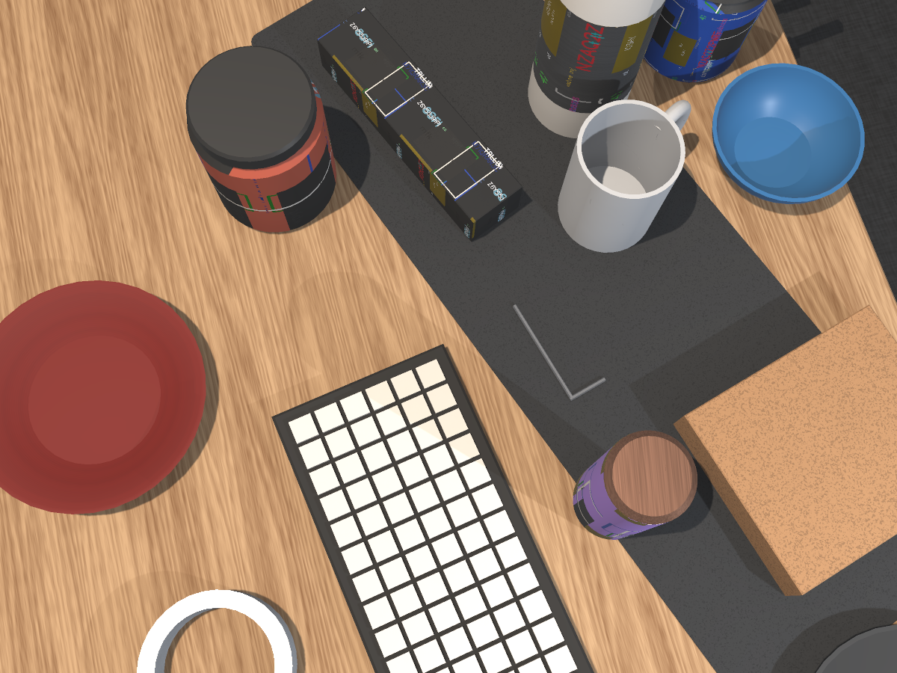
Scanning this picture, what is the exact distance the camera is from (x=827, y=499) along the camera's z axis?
0.65 meters

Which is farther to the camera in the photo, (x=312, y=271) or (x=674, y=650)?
(x=312, y=271)

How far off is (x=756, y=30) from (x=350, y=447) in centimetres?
46.0

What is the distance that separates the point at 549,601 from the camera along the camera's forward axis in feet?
2.14

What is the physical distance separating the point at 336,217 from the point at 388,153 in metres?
0.06

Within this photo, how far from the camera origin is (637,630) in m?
0.66

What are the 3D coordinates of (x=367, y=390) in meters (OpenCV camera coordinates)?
(-0.056, 0.038, 0.684)

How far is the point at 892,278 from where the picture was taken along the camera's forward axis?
1530 mm

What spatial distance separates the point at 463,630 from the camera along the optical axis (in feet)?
2.11

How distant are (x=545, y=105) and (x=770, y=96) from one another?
6.90 inches

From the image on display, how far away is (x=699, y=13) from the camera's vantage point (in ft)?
2.24

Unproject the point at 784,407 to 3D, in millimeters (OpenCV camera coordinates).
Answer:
(227, 48, 668)

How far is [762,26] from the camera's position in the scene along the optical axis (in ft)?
2.58

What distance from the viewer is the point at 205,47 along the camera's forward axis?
0.77 meters

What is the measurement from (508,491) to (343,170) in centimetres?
27.0

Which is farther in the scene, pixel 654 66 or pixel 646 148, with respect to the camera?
pixel 654 66

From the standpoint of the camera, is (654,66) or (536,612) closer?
(536,612)
